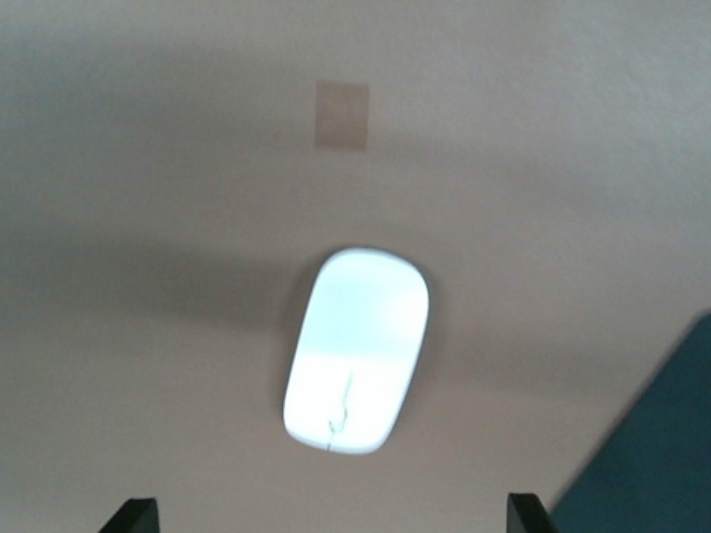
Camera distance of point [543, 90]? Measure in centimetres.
26.8 centimetres.

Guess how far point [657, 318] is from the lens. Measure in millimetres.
Roughly 303 millimetres from the viewpoint.

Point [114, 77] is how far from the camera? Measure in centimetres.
The depth is 26.8 centimetres.

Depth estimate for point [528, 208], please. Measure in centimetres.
28.5 centimetres.

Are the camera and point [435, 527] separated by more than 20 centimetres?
yes

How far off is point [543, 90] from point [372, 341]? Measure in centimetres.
Just about 14.4 centimetres.

